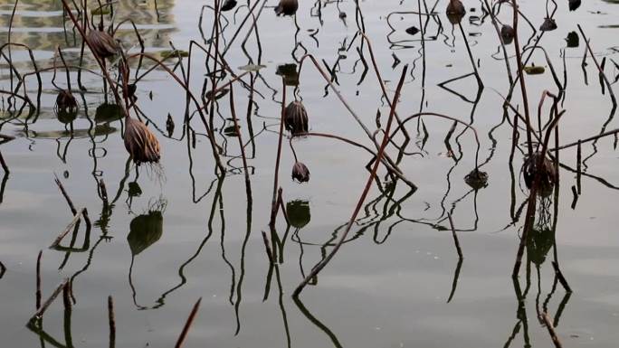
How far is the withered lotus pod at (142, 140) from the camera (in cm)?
263.9
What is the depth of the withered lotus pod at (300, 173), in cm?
291.6
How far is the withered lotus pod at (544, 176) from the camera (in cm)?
271.5
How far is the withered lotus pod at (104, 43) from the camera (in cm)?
293.6
